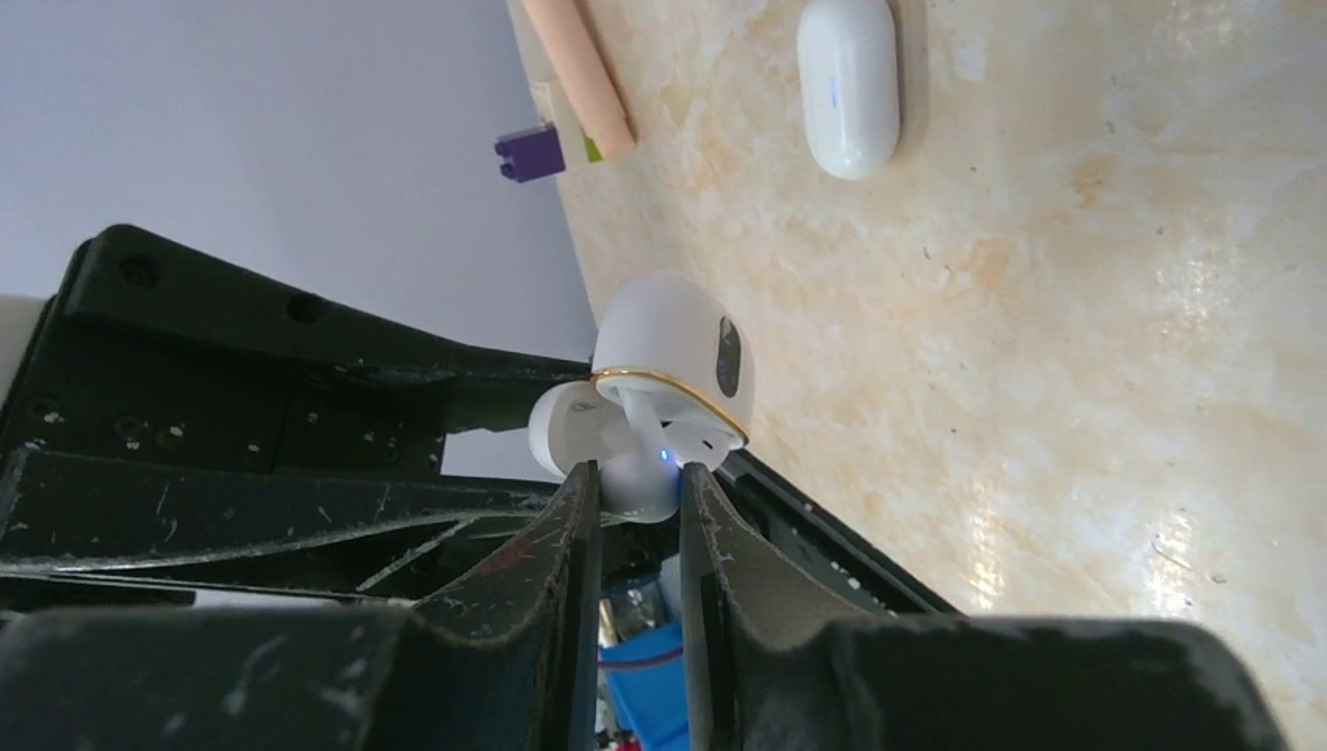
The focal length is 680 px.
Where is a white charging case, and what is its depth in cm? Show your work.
Position in the image: (845, 30)
Edges: (801, 92), (897, 86)
Apparent size = sqrt((897 - 801)**2 + (92 - 86)**2) = 96 px
Physical size ~ 3.4 cm
Distance = focal length * physical size / apparent size = 680 * 3.4 / 96 = 24.1 cm
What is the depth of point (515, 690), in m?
0.062
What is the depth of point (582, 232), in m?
0.682
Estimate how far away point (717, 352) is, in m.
0.148
